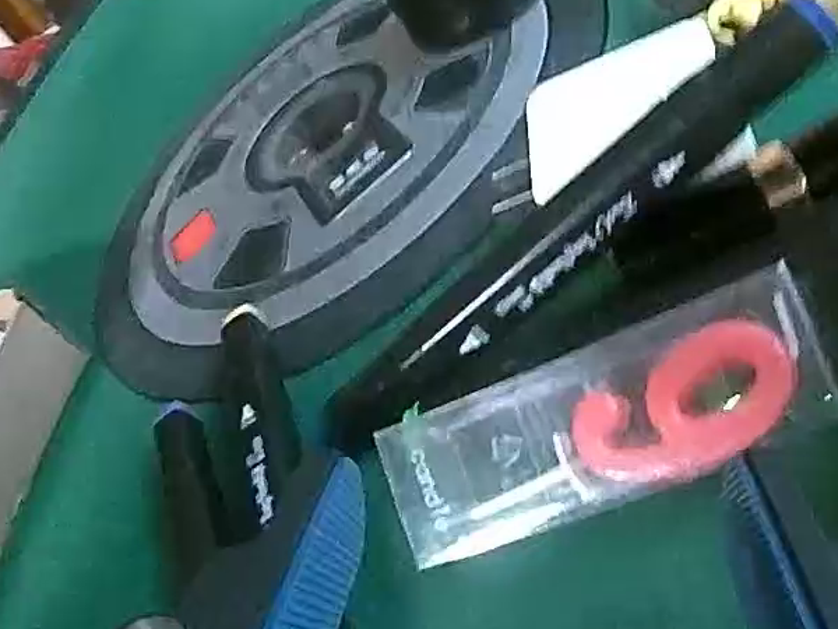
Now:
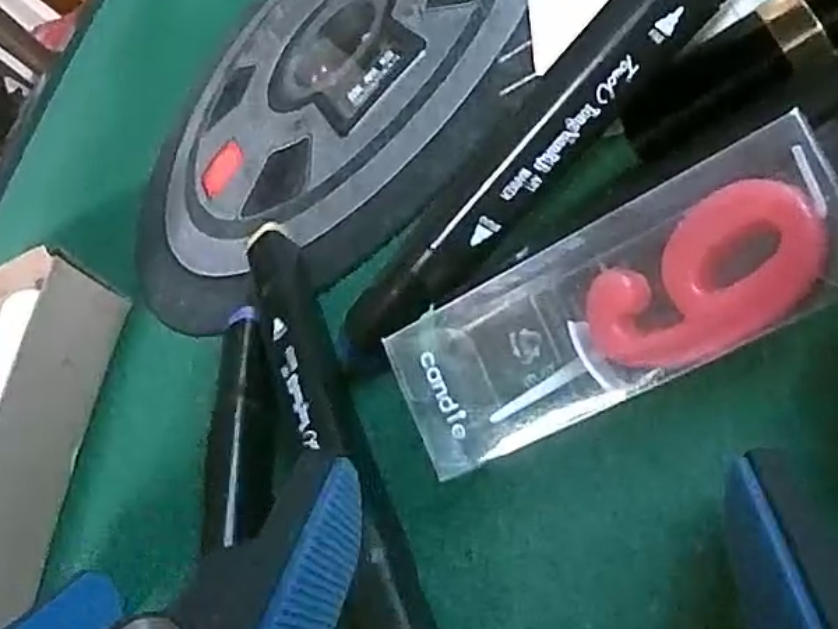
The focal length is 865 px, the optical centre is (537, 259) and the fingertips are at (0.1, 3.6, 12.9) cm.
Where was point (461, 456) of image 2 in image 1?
[440, 548]
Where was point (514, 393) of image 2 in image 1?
[492, 493]
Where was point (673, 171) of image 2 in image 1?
[662, 305]
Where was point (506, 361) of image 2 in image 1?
[485, 463]
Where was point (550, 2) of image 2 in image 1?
[551, 131]
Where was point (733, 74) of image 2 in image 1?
[719, 218]
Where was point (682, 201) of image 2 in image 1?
[667, 333]
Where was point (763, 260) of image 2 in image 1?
[739, 394]
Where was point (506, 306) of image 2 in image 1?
[490, 413]
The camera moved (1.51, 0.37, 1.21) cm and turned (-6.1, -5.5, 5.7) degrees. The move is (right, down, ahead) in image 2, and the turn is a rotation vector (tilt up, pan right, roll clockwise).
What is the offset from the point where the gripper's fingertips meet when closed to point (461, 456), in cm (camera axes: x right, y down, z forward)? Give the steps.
Same point in image 1: (440, 548)
Lens distortion: small
Corrected for the turn = (440, 548) rotated by (6.1, 5.5, -5.7) degrees = (549, 452)
Shift in x = 549 − 461 = 88 px
Pixels from centre = 549 − 537 = 12 px
Depth = (focal length × move right − pixels from centre × move ahead) / shift = (865 × 1.51 − 12 × 1.21) / 88 = (1306.15 − 14.52) / 88 = 1291.63 / 88 = 14.7 cm
Right of the camera = (x − centre x) × depth / focal length = (461 − 537) × 14.7 / 865 = -1.3 cm
Down from the camera = (y − centre y) × depth / focal length = (456 − 259) × 14.7 / 865 = 3.3 cm
From the fingertips = (right, down, depth) − fingertips = (-1.3, 3.3, 14.7) − (0.1, 3.6, 12.9) = (-1.4, -0.3, 1.8) cm
If I closed now, would that point be between the fingertips? no
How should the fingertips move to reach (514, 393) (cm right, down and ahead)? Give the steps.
Same point in image 1: (492, 493)
Lens distortion: small
Corrected for the turn = (492, 493) rotated by (6.1, 5.5, -5.7) degrees = (594, 396)
Shift in x = 594 − 514 = 80 px
Pixels from centre = 594 − 537 = 57 px
Depth = (focal length × move right − pixels from centre × move ahead) / shift = (865 × 1.51 − 57 × 1.21) / 80 = (1306.15 − 68.97) / 80 = 1237.18 / 80 = 15.5 cm
Right of the camera = (x − centre x) × depth / focal length = (514 − 537) × 15.5 / 865 = -0.4 cm
Down from the camera = (y − centre y) × depth / focal length = (393 − 259) × 15.5 / 865 = 2.4 cm
From the fingertips = (right, down, depth) − fingertips = (-0.4, 2.4, 15.5) − (0.1, 3.6, 12.9) = (-0.5, -1.2, 2.6) cm
If I closed now, would that point be between the fingertips? no
